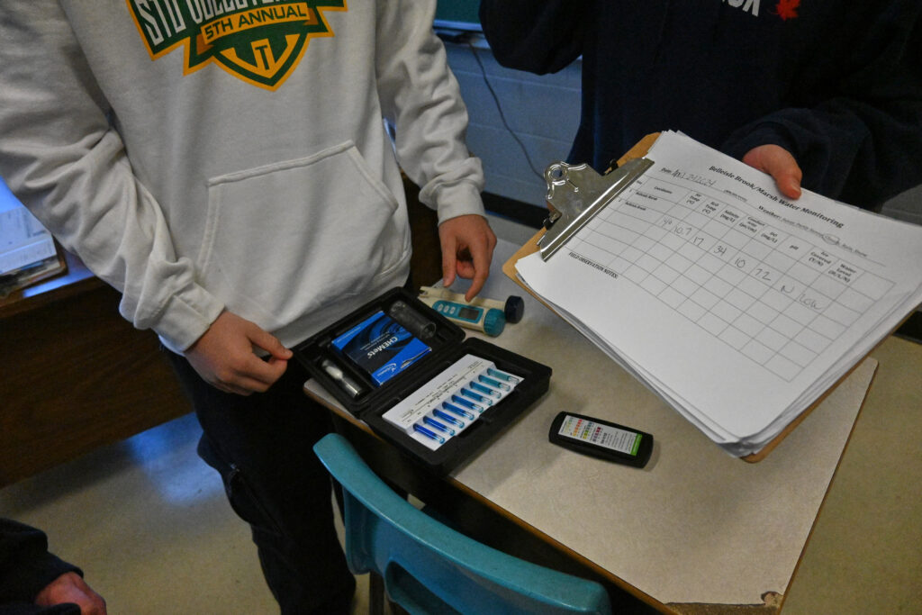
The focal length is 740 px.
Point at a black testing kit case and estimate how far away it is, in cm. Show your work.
Position in the image: (420, 375)
Edges: (294, 347), (528, 406)
Span in pixels = √((528 - 294)² + (406 - 347)²) = 241 px
Physical span ≈ 26.3 cm
Distance = focal length · physical span / span in pixels = 740 · 26.3 / 241 = 80.8 cm
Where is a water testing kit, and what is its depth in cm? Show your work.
Position in the image: (421, 378)
Edges: (307, 339), (521, 413)
Span in pixels = √((521 - 307)² + (413 - 339)²) = 226 px
Physical span ≈ 24.5 cm
Distance = focal length · physical span / span in pixels = 740 · 24.5 / 226 = 80.2 cm
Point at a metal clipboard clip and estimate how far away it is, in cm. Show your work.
Position in the image: (581, 197)
Edges: (537, 239), (645, 158)
Span in pixels = √((645 - 537)² + (239 - 158)²) = 135 px
Physical span ≈ 14.0 cm
Distance = focal length · physical span / span in pixels = 740 · 14.0 / 135 = 76.7 cm
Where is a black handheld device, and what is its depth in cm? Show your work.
Position in the image: (601, 438)
Edges: (550, 425), (651, 452)
Span in pixels = √((651 - 550)² + (452 - 425)²) = 105 px
Physical span ≈ 10.5 cm
Distance = focal length · physical span / span in pixels = 740 · 10.5 / 105 = 74.0 cm
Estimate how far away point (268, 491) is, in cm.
99.3
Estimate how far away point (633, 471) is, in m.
0.733
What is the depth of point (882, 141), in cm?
86.3
